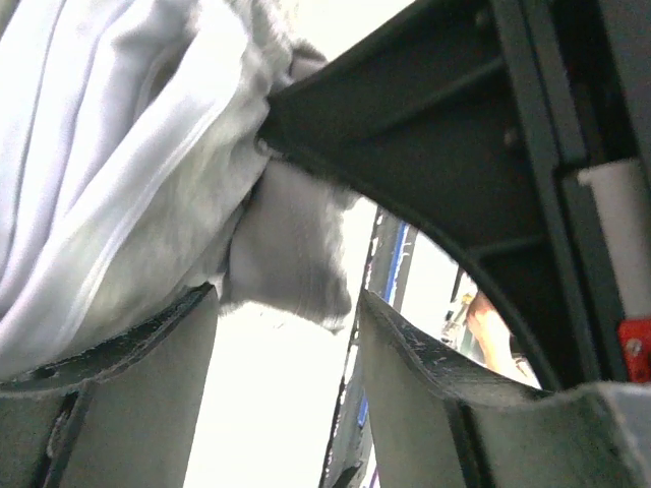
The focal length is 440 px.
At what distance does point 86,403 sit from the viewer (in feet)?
0.200

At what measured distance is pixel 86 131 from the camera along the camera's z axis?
0.306ft

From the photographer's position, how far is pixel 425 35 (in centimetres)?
11.4

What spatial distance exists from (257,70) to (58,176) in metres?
0.062

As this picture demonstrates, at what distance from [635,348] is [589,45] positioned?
0.059 m

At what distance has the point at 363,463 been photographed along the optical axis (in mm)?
415

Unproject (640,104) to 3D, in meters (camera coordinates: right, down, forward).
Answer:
(0.054, -0.024, 0.078)

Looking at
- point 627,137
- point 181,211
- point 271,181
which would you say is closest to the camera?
point 627,137

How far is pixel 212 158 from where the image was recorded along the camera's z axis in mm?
118

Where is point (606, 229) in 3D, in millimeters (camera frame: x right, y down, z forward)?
(53, -3, 85)

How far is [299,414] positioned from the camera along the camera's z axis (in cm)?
26.2

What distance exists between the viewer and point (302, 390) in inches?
10.16

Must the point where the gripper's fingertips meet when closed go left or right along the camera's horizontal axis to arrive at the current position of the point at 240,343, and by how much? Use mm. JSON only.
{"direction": "left", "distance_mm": 22}

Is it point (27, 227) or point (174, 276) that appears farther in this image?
point (174, 276)

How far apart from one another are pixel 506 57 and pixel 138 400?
0.101 metres

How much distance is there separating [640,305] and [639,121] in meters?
0.033

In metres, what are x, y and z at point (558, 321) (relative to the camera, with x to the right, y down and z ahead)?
(0.049, 0.016, 0.095)

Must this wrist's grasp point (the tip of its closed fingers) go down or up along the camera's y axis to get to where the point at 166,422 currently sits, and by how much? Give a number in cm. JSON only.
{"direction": "down", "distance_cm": 2.2}

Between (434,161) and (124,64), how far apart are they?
0.253 ft

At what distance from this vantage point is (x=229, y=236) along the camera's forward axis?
0.461 feet

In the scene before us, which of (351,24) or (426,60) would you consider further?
(351,24)

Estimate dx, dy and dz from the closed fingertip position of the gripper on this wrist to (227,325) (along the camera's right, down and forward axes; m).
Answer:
(-0.025, 0.014, 0.021)

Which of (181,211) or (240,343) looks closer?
(181,211)

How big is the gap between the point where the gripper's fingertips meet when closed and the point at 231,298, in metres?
0.024

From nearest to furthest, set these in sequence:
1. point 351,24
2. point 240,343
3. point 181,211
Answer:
point 181,211, point 240,343, point 351,24

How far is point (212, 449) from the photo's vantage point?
0.588 feet

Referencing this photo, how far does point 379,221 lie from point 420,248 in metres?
0.151
